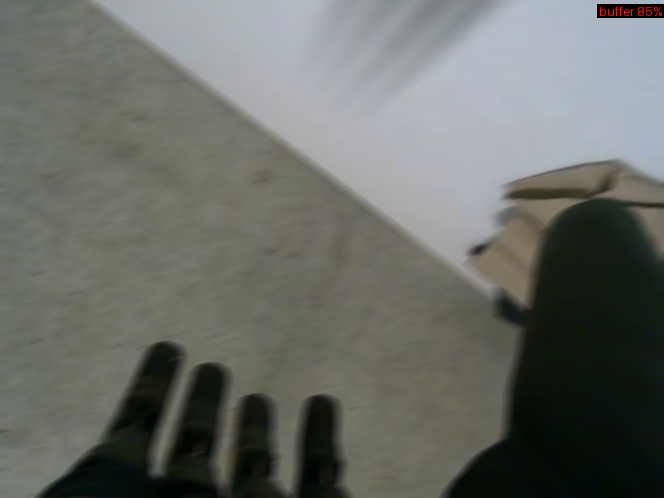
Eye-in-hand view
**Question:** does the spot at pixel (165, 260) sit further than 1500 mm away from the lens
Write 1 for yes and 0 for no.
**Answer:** 0

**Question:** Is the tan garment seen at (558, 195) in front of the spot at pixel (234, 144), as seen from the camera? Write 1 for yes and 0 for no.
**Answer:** 1

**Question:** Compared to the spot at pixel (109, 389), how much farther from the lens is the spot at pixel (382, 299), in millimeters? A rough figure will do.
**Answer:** 165

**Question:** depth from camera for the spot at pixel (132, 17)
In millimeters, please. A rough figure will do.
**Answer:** 572

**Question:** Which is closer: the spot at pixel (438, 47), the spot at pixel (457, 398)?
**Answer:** spot at pixel (438, 47)

